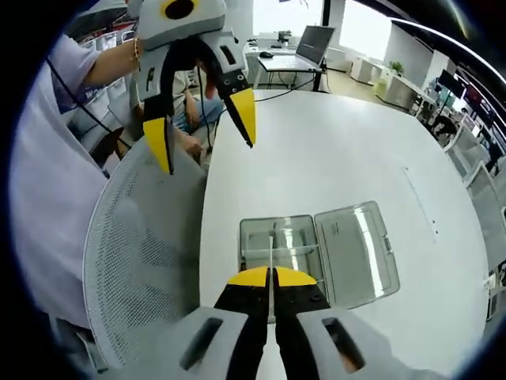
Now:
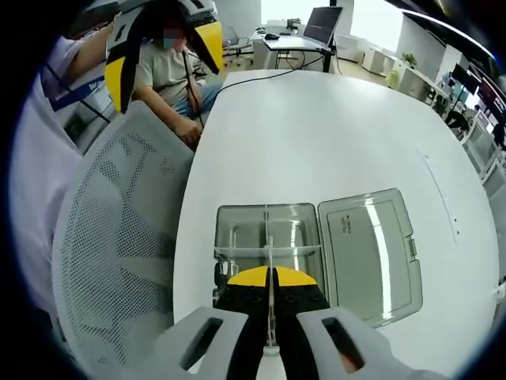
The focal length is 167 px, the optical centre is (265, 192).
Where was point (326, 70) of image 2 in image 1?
[317, 86]
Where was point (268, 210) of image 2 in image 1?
[278, 221]
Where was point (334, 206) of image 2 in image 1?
[326, 216]
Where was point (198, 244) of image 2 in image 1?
[220, 250]
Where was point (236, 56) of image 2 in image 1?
hidden
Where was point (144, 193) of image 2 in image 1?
[168, 209]
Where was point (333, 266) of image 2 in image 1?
[327, 260]
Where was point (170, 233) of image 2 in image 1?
[191, 243]
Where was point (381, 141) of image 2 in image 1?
[365, 158]
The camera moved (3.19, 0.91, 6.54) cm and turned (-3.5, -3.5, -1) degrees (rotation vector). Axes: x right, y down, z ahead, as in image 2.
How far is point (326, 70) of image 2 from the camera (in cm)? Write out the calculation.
Same point in image 1: (317, 86)
Lens distortion: too large to triangulate
Estimated depth: about 69.5 cm
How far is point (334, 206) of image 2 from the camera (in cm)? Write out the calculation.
Same point in image 1: (326, 216)
Lens distortion: small
Corrected for the turn = (326, 216) rotated by (3.5, 3.5, 1) degrees = (337, 207)
Shift in x = 337 - 334 = 3 px, too small to triangulate
Estimated depth: about 19.4 cm
